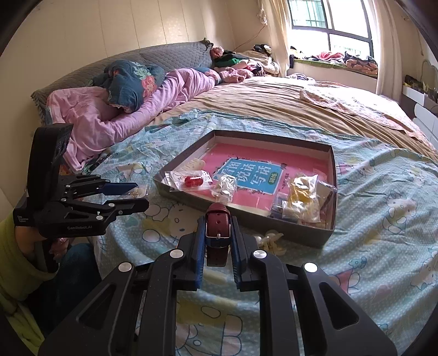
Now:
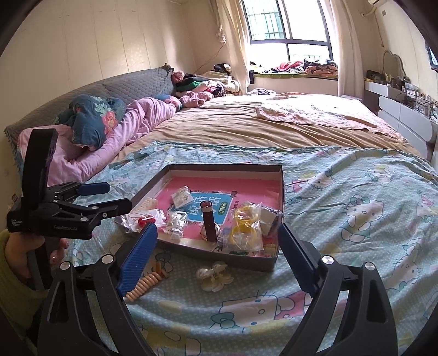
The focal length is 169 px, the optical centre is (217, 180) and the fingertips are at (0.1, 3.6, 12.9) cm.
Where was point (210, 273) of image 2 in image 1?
[264, 241]
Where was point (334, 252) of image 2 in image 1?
[376, 239]
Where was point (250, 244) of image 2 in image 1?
[309, 214]
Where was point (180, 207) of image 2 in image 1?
[227, 172]
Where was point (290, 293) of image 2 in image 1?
[339, 271]
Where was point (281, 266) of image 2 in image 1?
[329, 243]
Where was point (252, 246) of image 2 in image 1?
[310, 216]
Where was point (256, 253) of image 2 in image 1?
[313, 224]
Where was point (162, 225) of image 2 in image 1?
[209, 188]
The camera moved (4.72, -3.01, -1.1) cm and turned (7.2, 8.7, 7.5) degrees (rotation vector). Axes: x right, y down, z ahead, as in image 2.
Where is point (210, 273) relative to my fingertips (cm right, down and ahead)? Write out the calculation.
In image 1: (264, 241)
Lens distortion: too large to triangulate
Depth: about 18.8 cm
Right of the camera: about -0.9 cm
Down from the camera: about 11.7 cm
From the fingertips = (right, down, depth) - fingertips = (-0.9, 11.7, 18.8) - (0.1, 3.6, 12.9) = (-1.0, 8.1, 5.9) cm
If I closed now, would that point be between the fingertips? no
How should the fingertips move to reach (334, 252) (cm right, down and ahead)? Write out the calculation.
In image 1: (376, 239)
Lens distortion: too large to triangulate
Depth: about 18.8 cm
Right of the camera: about 17.4 cm
Down from the camera: about 10.8 cm
From the fingertips = (right, down, depth) - fingertips = (17.4, 10.8, 18.8) - (0.1, 3.6, 12.9) = (17.3, 7.2, 5.9) cm
If I closed now, would that point be between the fingertips? no
